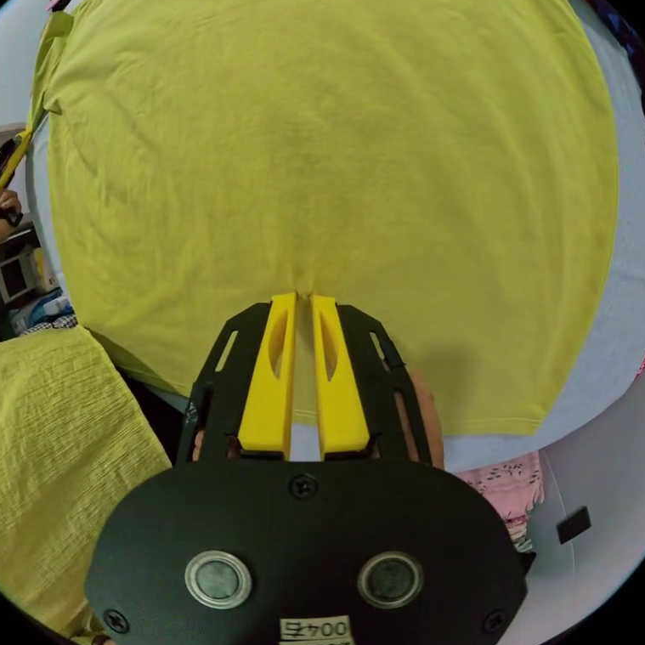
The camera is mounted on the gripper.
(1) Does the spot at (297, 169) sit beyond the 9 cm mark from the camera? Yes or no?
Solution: Yes.
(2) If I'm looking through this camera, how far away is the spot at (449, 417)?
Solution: Maybe 29.4 cm.
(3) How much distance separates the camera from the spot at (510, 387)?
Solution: Roughly 25.3 cm from the viewpoint.
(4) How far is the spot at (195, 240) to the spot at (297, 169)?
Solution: I get 13.8 cm.
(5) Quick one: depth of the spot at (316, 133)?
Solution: Its depth is about 16.3 cm.
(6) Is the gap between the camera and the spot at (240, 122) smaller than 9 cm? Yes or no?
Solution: No.
